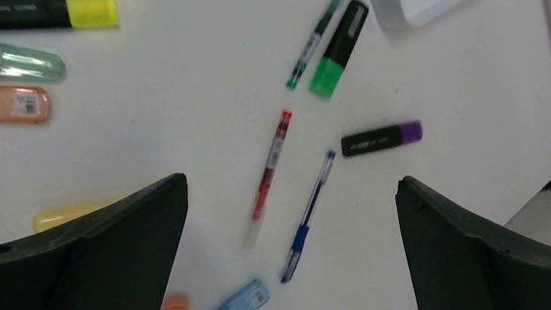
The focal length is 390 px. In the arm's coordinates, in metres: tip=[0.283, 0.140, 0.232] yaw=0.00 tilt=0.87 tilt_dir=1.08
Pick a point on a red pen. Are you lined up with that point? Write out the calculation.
Red pen: pixel (282, 127)
Going straight down, the gripper lands at: (181, 126)
Error right in the image ≈ 0.096 m
Error up in the image ≈ -0.005 m
Image right, in the arm's axes = (cos(yaw), sin(yaw)) = (cos(0.00), sin(0.00)) = (1.000, 0.000)
Image up, in the arm's axes = (-sin(yaw), cos(yaw)) = (0.000, 1.000)
Move = error right * image right + error up * image up = 0.096 * (1.000, 0.000) + (-0.005) * (0.000, 1.000) = (0.096, -0.005) m
Target = tip + move = (0.283, 0.140) + (0.096, -0.005) = (0.379, 0.135) m
Distance to move = sqrt(0.096^2 + (-0.005)^2) = 0.096 m
Lined up (within 0.02 m)? 0.096 >= 0.02, so no
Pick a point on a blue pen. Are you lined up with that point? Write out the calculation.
Blue pen: pixel (300, 238)
Going straight down, the gripper lands at: (181, 126)
Error right in the image ≈ 0.116 m
Error up in the image ≈ -0.125 m
Image right, in the arm's axes = (cos(yaw), sin(yaw)) = (cos(0.00), sin(0.00)) = (1.000, 0.000)
Image up, in the arm's axes = (-sin(yaw), cos(yaw)) = (0.000, 1.000)
Move = error right * image right + error up * image up = 0.116 * (1.000, 0.000) + (-0.125) * (0.000, 1.000) = (0.116, -0.125) m
Target = tip + move = (0.283, 0.140) + (0.116, -0.125) = (0.399, 0.015) m
Distance to move = sqrt(0.116^2 + (-0.125)^2) = 0.171 m
Lined up (within 0.02 m)? 0.171 >= 0.02, so no
